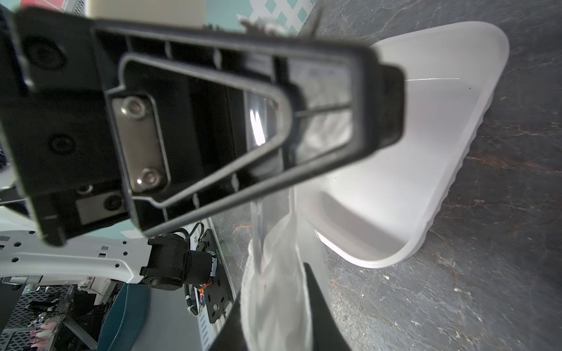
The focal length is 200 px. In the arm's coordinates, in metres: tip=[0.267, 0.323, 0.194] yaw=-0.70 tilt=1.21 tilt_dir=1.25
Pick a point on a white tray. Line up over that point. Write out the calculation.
White tray: pixel (371, 205)
Where the gripper would land: (400, 300)
Error right in the image: about -0.002 m
Error up in the image: about 0.098 m
Image right, in the arm's axes = (cos(yaw), sin(yaw)) = (cos(-0.70), sin(-0.70)) = (0.765, -0.644)
Image up, in the arm's axes = (-sin(yaw), cos(yaw)) = (0.644, 0.765)
Move = error right * image right + error up * image up = -0.002 * (0.765, -0.644) + 0.098 * (0.644, 0.765) = (0.062, 0.076) m
Target = tip + move = (0.267, 0.323) + (0.062, 0.076) = (0.329, 0.399) m
Distance to move = sqrt(0.062^2 + 0.076^2) = 0.098 m
Lined up already (within 0.02 m)? 0.098 >= 0.02, so no
